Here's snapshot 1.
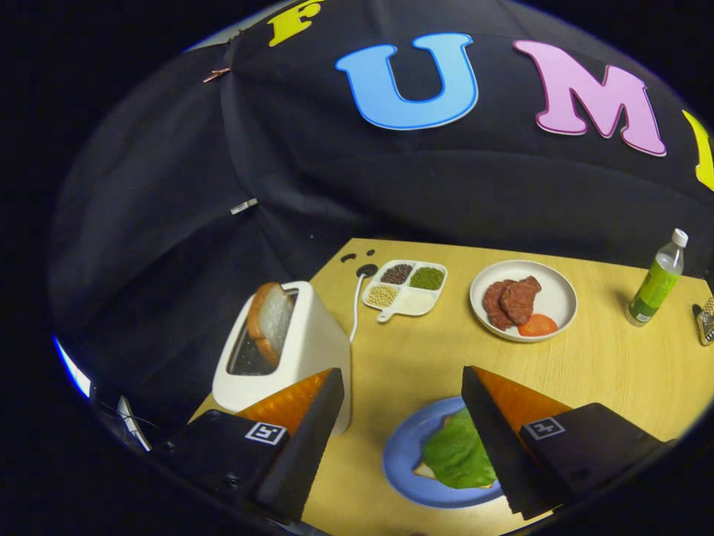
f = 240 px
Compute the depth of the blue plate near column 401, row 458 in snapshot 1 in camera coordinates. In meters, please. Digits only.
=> 0.210
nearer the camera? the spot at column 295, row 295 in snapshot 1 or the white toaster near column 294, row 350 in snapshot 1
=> white toaster near column 294, row 350 in snapshot 1
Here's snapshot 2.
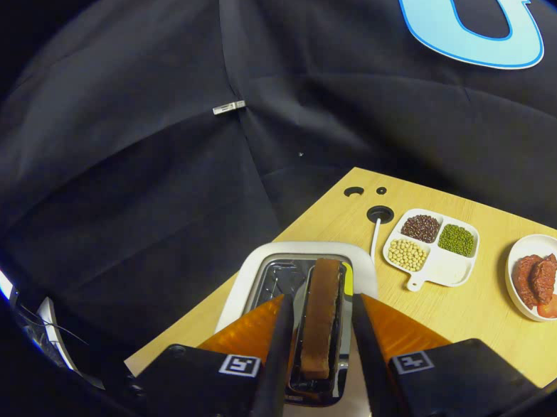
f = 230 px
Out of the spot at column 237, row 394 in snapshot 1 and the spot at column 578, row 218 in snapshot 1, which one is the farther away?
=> spot at column 578, row 218 in snapshot 1
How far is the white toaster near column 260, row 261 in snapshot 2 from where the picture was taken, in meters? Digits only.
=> 0.209
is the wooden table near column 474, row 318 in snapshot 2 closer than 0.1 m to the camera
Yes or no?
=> No.
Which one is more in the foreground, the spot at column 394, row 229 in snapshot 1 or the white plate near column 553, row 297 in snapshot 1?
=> white plate near column 553, row 297 in snapshot 1
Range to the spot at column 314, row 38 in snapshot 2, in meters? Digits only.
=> 0.429
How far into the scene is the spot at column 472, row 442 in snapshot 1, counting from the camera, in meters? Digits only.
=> 0.186
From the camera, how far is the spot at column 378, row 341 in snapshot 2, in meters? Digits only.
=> 0.080
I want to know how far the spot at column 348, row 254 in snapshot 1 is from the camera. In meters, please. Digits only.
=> 0.723
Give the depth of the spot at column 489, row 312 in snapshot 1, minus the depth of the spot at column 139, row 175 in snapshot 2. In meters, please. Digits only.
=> -0.201
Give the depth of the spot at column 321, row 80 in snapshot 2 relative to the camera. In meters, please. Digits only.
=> 0.515
